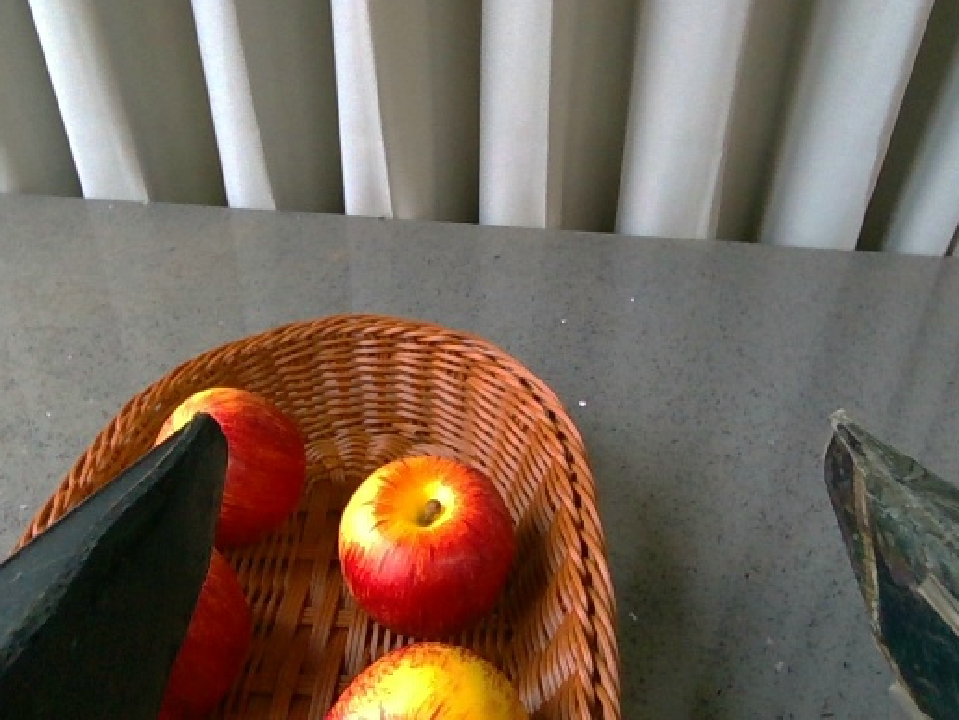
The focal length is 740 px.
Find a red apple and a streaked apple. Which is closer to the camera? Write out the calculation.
Red apple: at (425, 535), depth: about 28.9 cm
Streaked apple: at (421, 681), depth: about 22.9 cm
Compare the depths: 22.9 < 28.9
Closer: streaked apple
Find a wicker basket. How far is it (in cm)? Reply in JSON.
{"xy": [381, 390], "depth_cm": 43.6}
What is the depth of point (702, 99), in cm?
59.7
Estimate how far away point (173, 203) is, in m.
0.767
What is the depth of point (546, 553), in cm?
32.1
